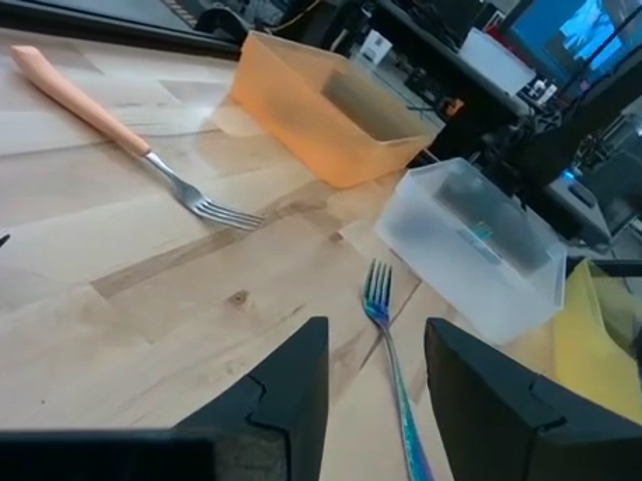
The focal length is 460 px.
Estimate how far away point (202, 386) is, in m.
0.215
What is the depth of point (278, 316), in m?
0.281
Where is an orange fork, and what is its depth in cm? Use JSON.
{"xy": [118, 126], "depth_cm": 30.9}
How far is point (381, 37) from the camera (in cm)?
109.2
